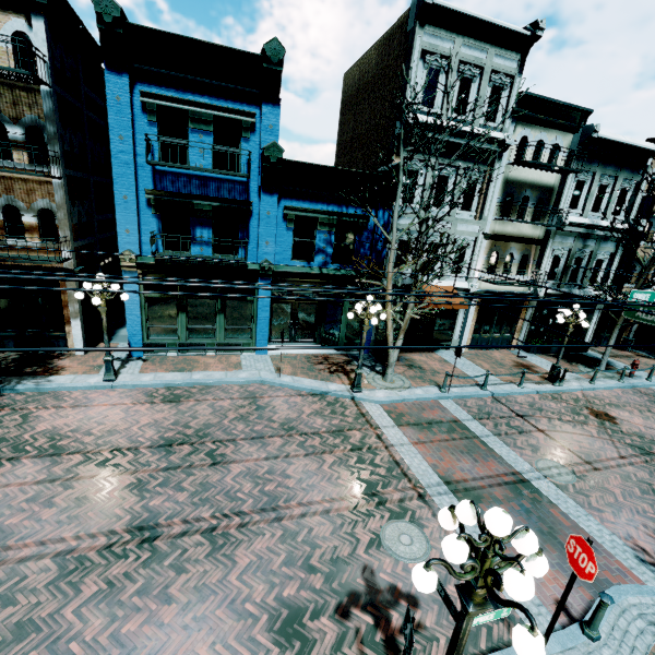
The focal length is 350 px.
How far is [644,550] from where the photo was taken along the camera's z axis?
25.4ft

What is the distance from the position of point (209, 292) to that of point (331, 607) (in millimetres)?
11627

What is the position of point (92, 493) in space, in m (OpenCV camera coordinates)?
(-5.16, 3.66, 7.57)

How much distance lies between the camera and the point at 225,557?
6.52 m

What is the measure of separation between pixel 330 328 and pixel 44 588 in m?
13.0

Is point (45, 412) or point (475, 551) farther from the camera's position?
point (45, 412)

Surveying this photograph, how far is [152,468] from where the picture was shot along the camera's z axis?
27.8ft

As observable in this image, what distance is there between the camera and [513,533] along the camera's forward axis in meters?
3.37

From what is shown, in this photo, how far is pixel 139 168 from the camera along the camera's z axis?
12394 mm

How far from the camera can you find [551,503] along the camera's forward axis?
881 cm

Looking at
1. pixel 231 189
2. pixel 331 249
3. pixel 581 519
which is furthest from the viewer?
pixel 331 249

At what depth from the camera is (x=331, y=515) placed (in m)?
7.71

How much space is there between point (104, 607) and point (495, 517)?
624 centimetres

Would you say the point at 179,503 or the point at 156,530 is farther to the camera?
the point at 179,503

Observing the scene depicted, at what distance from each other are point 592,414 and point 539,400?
6.04 feet

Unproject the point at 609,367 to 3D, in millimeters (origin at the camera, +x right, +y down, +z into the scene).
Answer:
(15539, 2220, 19267)

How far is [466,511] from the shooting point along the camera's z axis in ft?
11.9

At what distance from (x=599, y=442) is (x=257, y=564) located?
11933mm

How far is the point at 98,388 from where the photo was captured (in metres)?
11.7

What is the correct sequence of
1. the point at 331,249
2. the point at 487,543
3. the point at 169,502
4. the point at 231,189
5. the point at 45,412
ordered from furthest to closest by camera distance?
1. the point at 331,249
2. the point at 231,189
3. the point at 45,412
4. the point at 169,502
5. the point at 487,543

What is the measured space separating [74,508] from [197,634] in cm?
390

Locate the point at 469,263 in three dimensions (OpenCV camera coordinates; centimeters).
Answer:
(719, -320, 1775)

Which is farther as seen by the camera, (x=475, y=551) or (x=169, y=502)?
(x=169, y=502)
